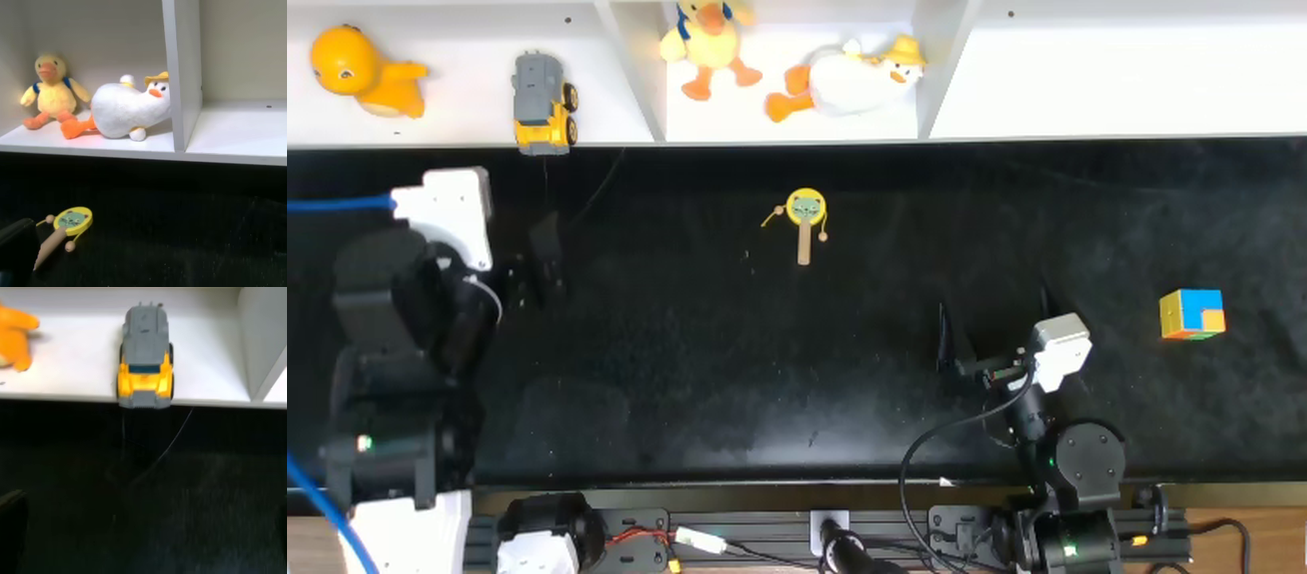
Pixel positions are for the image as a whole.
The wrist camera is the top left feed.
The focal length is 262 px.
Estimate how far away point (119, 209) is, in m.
0.37
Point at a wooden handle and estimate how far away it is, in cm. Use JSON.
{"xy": [51, 247], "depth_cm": 30.3}
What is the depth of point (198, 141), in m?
0.34
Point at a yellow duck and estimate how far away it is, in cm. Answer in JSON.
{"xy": [52, 91], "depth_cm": 44.7}
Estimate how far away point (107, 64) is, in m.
0.47
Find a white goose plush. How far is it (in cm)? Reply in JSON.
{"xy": [128, 108], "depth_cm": 34.3}
